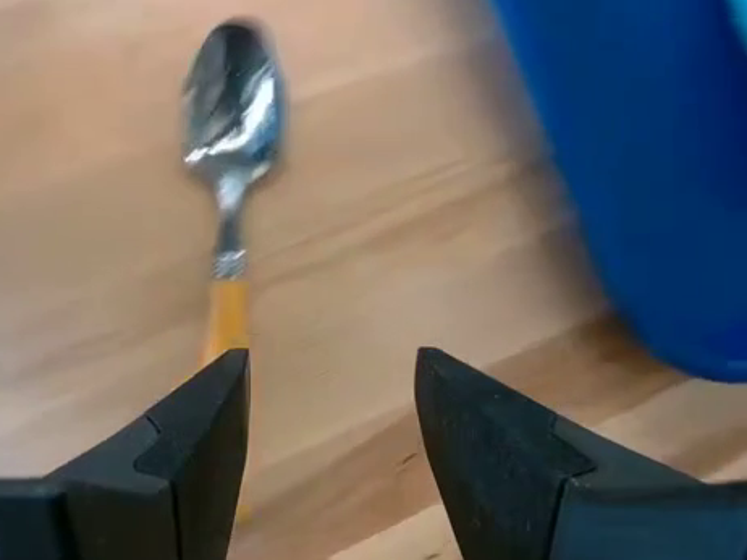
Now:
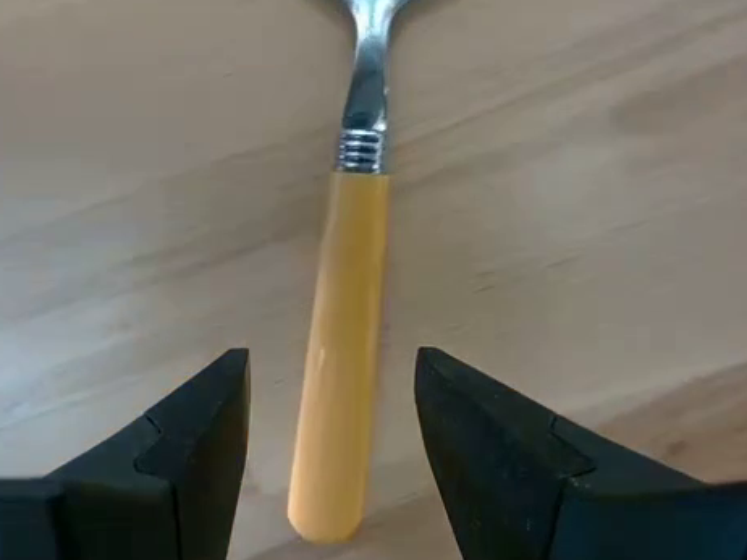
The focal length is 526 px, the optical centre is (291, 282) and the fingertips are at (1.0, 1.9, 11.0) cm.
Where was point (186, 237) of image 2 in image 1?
[110, 327]
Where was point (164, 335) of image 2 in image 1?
[92, 396]
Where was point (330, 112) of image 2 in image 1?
[202, 247]
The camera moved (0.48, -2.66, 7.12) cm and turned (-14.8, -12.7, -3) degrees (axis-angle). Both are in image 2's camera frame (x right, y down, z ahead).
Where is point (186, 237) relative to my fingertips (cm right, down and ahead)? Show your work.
Same point in image 1: (110, 327)
Lens distortion: small
Without the rotation = (110, 327) rotated by (14.8, 12.7, 3) degrees = (234, 184)
Parallax in y = 184 - 237 = -53 px
Pixels from centre = 184 - 282 = -98 px
Depth = (focal length · move down - pixels from centre · move ahead) / parallax = (526 · (-2.66) - (-98) · 7.12) / (-53) = (-1399.16 - (-697.76)) / (-53) = -701.4 / (-53) = 13.2 cm
Right of the camera = (x - centre x) · depth / focal length = (186 - 291) · 13.2 / 526 = -2.6 cm
Down from the camera = (y - centre y) · depth / focal length = (237 - 282) · 13.2 / 526 = -1.1 cm
From the fingertips = (right, down, depth) - fingertips = (-2.6, -1.1, 13.2) - (1.0, 1.9, 11.0) = (-3.6, -3.0, 2.2) cm
Would closing now pinch that exact spot? no
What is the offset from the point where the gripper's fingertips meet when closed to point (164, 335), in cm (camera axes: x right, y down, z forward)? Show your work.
Same point in image 1: (92, 396)
Lens distortion: small
Without the rotation = (92, 396) rotated by (14.8, 12.7, 3) degrees = (218, 249)
Parallax in y = 249 - 335 = -86 px
Pixels from centre = 249 - 282 = -33 px
Depth = (focal length · move down - pixels from centre · move ahead) / parallax = (526 · (-2.66) - (-33) · 7.12) / (-86) = (-1399.16 - (-234.96)) / (-86) = -1164.2 / (-86) = 13.5 cm
Right of the camera = (x - centre x) · depth / focal length = (164 - 291) · 13.5 / 526 = -3.3 cm
Down from the camera = (y - centre y) · depth / focal length = (335 - 282) · 13.5 / 526 = 1.4 cm
From the fingertips = (right, down, depth) - fingertips = (-3.3, 1.4, 13.5) - (1.0, 1.9, 11.0) = (-4.3, -0.5, 2.5) cm
Would closing now pinch that exact spot? no
